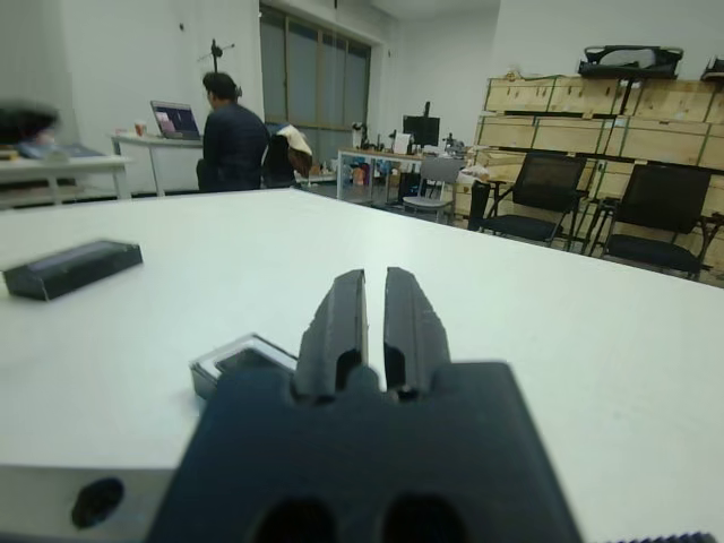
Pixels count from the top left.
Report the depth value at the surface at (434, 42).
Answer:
Approximately 448.7 centimeters.
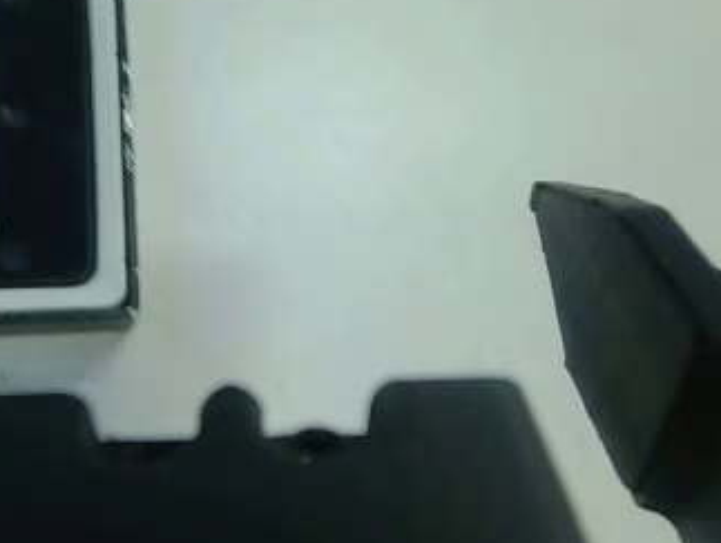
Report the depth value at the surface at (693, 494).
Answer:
Approximately 8.8 centimeters.
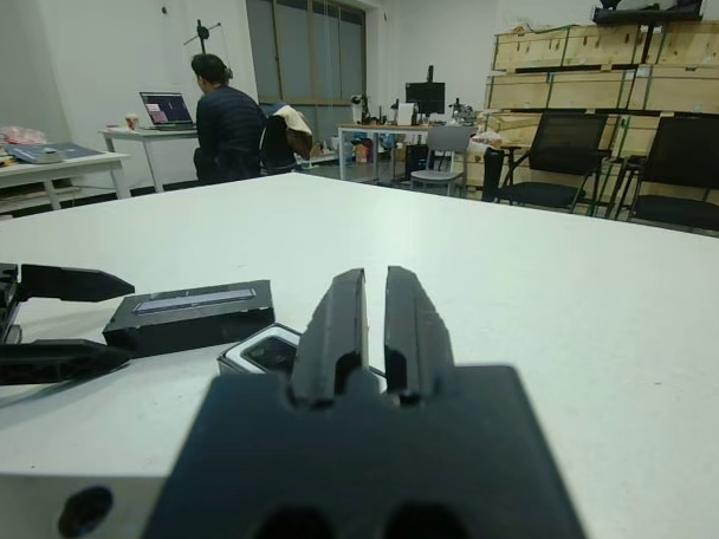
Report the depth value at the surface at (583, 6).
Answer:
Approximately 249.2 centimeters.
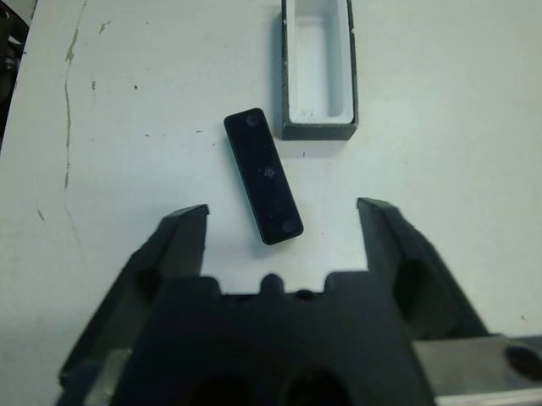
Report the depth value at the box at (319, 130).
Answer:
Approximately 17.3 centimeters.
